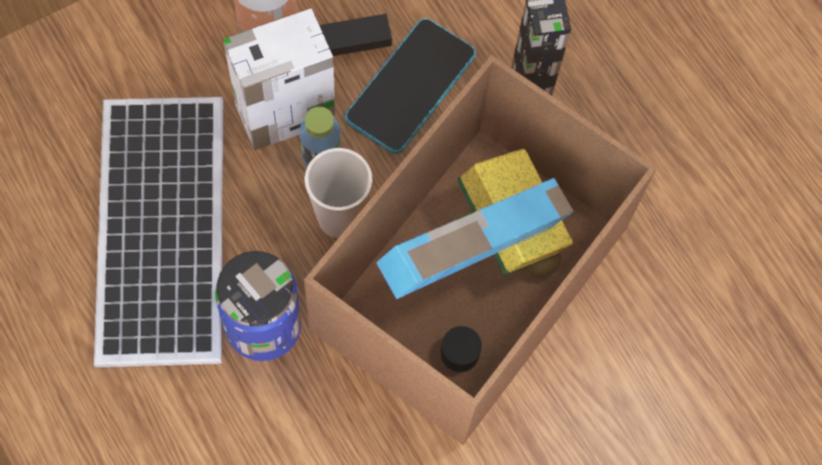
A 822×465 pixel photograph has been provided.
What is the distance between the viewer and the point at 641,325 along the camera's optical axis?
1.524m

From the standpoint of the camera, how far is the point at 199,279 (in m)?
1.508

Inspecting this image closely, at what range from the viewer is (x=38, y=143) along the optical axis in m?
1.573

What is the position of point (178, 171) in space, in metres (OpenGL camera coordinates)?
(-0.251, 0.065, -1.552)

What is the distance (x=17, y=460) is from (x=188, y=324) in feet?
0.716

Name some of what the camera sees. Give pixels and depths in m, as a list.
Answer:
- keyboard (160, 232): 1.527 m
- bottle (318, 134): 1.490 m

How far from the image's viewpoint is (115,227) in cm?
152.5

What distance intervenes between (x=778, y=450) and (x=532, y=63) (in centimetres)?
47.3

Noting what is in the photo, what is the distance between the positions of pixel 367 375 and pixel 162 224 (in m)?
0.272

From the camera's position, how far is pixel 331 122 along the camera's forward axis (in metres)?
1.492

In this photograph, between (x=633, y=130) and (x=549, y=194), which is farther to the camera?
(x=633, y=130)

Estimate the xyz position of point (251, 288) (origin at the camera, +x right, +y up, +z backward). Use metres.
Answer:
(-0.153, -0.054, -1.383)

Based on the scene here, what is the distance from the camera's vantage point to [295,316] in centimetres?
142.8

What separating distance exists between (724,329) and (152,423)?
60.6cm

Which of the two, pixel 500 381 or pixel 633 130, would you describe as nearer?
pixel 500 381

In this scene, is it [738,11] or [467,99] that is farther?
[738,11]

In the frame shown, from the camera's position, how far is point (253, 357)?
4.861 ft

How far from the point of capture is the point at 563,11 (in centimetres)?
142.8
